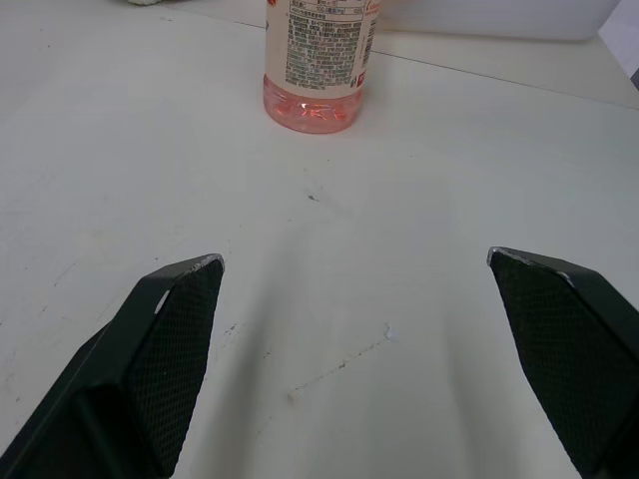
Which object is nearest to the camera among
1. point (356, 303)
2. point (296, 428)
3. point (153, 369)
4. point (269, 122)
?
point (153, 369)

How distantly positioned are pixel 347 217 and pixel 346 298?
4.8 cm

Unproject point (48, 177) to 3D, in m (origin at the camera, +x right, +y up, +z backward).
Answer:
(-0.131, 0.028, -0.185)

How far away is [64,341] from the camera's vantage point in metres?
0.14

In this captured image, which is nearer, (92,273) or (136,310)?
(136,310)

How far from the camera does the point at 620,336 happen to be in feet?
0.20

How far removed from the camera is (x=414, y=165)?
0.23 m

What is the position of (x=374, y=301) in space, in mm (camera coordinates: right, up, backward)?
(23, -28, -162)

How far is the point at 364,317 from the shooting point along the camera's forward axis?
0.16 meters

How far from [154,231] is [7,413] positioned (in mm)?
81

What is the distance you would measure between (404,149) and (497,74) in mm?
161

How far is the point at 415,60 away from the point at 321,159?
164 millimetres

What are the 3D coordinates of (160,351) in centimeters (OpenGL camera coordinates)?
(-2.7, -2.0, -6.6)

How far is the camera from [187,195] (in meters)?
0.19

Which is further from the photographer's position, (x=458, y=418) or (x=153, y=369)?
(x=458, y=418)

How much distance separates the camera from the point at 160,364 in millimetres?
65

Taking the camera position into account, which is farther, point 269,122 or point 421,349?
point 269,122

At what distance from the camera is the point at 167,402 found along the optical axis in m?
0.07

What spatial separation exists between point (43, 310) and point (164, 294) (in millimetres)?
105

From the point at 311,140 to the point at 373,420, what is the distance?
0.16m

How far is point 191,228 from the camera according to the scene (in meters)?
0.17

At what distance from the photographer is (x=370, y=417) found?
131 millimetres

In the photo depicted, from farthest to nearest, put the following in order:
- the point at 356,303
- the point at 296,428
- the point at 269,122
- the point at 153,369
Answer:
the point at 269,122
the point at 356,303
the point at 296,428
the point at 153,369
